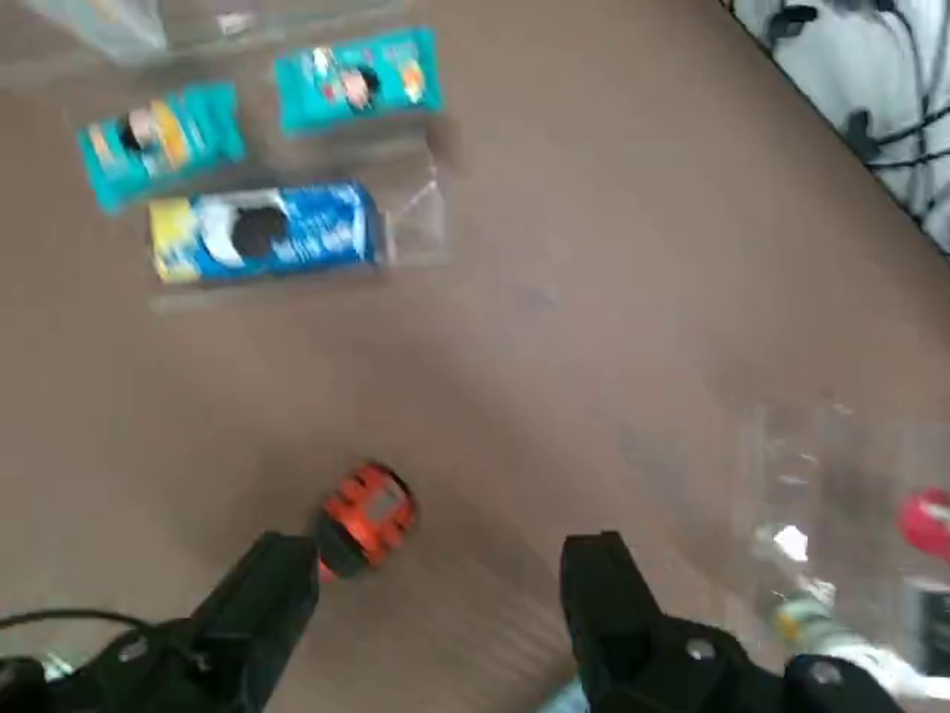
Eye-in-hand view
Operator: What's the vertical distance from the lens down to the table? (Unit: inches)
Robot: 21.8 inches
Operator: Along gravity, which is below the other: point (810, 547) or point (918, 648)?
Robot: point (810, 547)
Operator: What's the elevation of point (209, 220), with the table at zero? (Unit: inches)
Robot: 3.3 inches
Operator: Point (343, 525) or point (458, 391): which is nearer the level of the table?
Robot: point (458, 391)
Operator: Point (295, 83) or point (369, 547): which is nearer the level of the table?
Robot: point (369, 547)
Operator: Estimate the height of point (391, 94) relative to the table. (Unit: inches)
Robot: 4.9 inches
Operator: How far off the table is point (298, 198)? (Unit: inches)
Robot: 3.3 inches
